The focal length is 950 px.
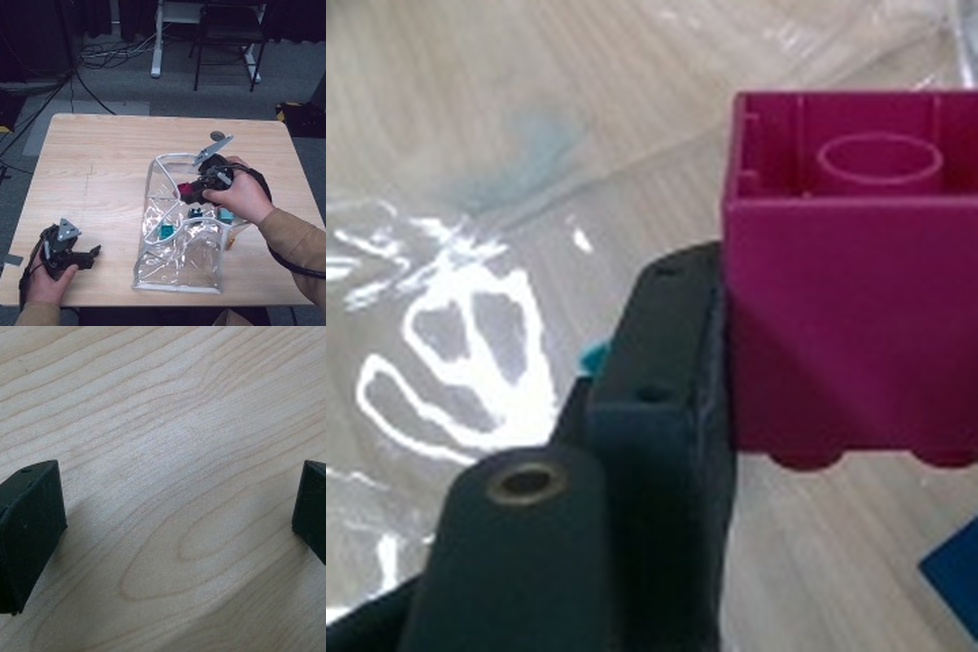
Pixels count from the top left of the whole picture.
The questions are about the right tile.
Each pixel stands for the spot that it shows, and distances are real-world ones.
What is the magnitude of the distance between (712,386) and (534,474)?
0.019 meters

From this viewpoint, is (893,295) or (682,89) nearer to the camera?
(893,295)

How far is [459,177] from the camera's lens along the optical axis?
0.899ft

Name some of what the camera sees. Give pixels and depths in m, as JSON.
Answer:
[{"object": "magenta brick", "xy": [888, 194], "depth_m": 0.090}]

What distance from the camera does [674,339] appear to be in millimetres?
84

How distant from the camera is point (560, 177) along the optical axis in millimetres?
266

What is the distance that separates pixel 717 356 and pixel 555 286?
0.174m

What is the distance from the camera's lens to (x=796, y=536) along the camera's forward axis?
229 millimetres

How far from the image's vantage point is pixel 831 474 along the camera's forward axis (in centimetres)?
22.9

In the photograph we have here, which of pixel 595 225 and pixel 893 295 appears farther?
pixel 595 225

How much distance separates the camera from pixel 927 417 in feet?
0.313

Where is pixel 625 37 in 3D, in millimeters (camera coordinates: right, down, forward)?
(-7, -83, 271)

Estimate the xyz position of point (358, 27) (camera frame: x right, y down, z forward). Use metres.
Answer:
(-0.087, -0.090, 0.295)

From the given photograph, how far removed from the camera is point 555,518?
68 millimetres

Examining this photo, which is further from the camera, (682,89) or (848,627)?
(682,89)

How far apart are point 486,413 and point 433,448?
0.016m

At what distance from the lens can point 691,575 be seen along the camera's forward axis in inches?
3.01

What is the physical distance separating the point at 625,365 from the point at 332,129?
0.235 meters
